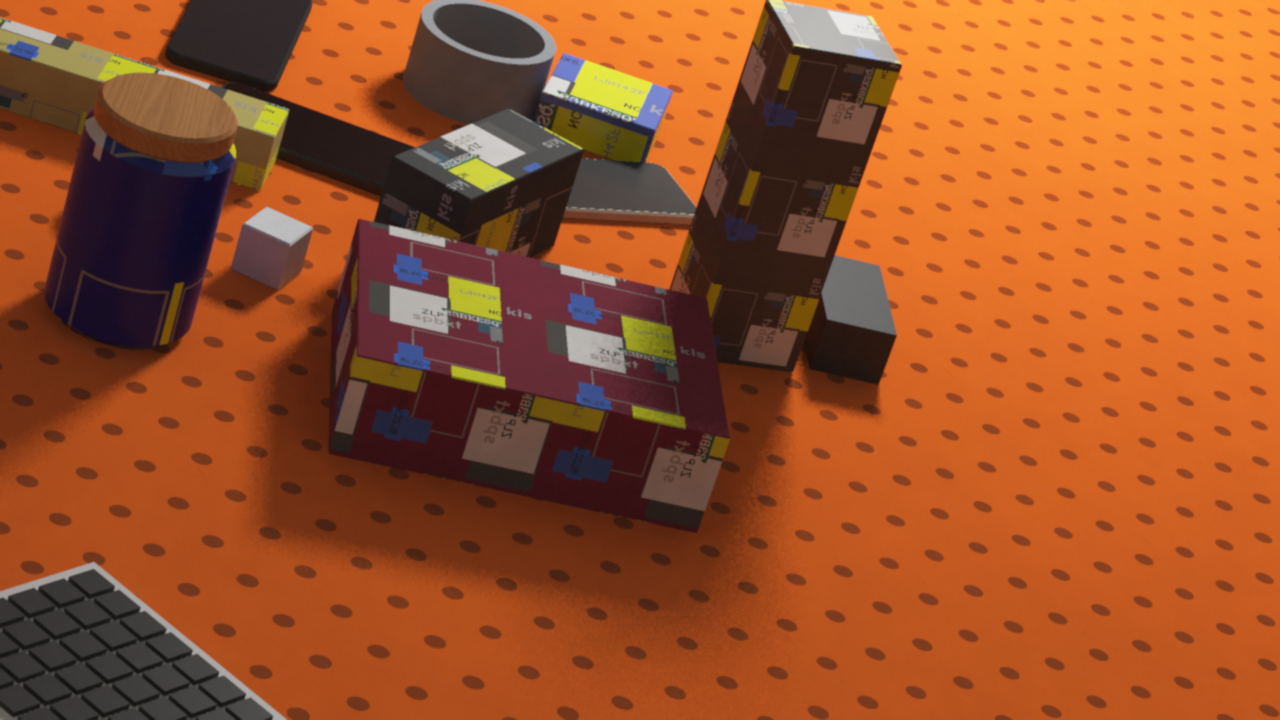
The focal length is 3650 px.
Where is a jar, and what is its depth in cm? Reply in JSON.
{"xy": [142, 211], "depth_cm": 194.2}
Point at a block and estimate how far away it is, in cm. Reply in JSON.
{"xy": [851, 323], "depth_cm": 219.1}
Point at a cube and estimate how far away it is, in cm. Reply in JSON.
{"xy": [271, 248], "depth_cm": 208.7}
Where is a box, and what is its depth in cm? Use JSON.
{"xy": [485, 185], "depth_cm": 213.1}
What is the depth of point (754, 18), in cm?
265.9
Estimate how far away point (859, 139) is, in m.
2.116
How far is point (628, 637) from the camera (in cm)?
188.4
